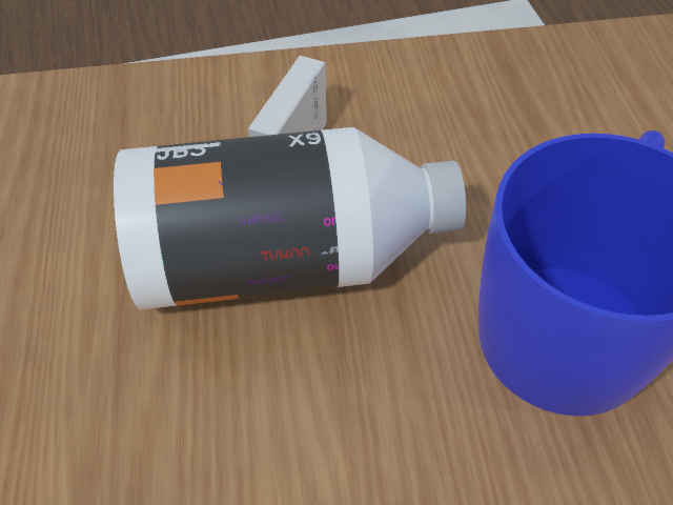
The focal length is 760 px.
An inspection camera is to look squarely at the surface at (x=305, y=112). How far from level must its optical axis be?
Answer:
approximately 0 deg
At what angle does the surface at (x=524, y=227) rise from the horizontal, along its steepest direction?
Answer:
approximately 85 deg
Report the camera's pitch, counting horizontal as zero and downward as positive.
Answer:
approximately 53 deg
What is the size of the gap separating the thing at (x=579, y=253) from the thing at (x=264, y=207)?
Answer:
approximately 16 millimetres
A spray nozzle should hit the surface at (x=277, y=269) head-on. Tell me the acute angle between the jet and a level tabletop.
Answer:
approximately 10 deg
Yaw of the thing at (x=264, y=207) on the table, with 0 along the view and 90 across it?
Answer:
approximately 83 deg
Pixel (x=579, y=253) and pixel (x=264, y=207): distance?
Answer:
approximately 141 millimetres
